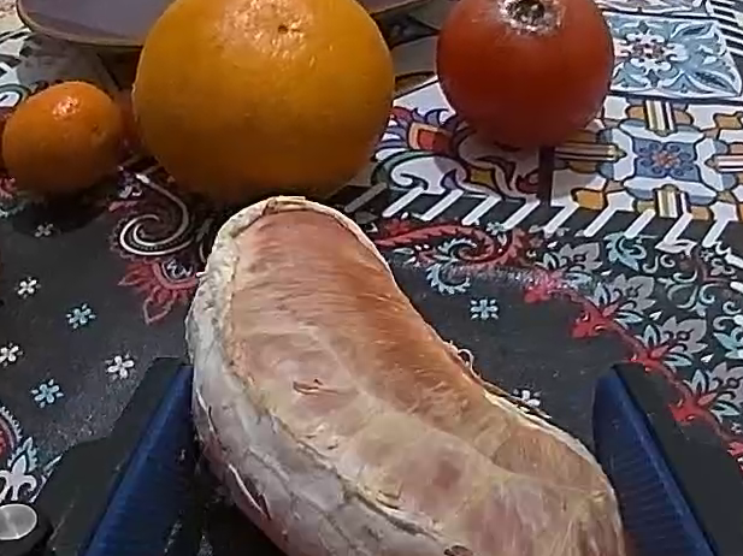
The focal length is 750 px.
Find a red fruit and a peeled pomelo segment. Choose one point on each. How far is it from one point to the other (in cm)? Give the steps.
Red fruit: pixel (525, 59), depth ≈ 18.1 cm
Peeled pomelo segment: pixel (401, 430), depth ≈ 9.4 cm
Difference across the image ≈ 7.2 cm
Depth difference = 18.1 − 9.4 = 8.7 cm
Straight-line distance = √(difference across the image² + depth difference²) = √(7.2² + 8.7²) = 11.3 cm
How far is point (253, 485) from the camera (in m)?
0.093
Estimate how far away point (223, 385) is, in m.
0.101
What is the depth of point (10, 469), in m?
0.121
